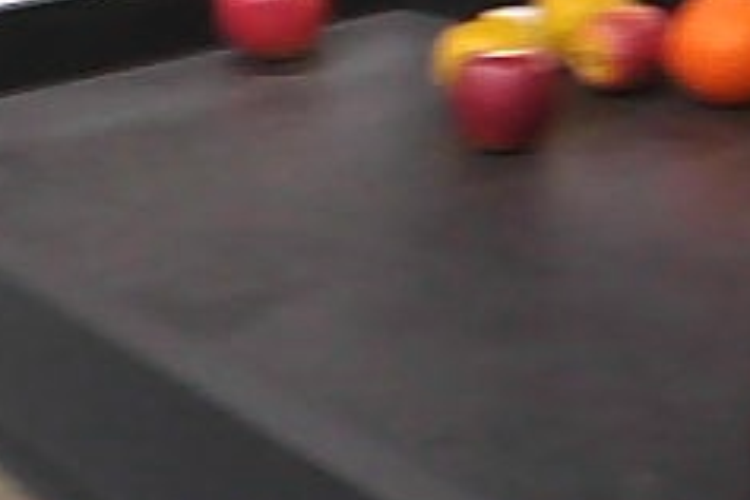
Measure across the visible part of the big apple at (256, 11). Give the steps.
Physical span ~ 10.4 cm
Opposite edges: (213, 11), (330, 11)
Span in the image = 330 - 213 = 117 px
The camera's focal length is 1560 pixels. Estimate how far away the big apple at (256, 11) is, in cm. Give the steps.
Distance from the camera = focal length * physical span / span in the image = 1560 * 10.4 / 117 = 138.7 cm
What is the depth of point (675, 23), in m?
1.19
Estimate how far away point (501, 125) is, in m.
1.09
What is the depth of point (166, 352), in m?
0.66
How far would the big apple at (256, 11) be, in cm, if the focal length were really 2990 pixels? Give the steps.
Distance from the camera = focal length * physical span / span in the image = 2990 * 10.4 / 117 = 265.8 cm
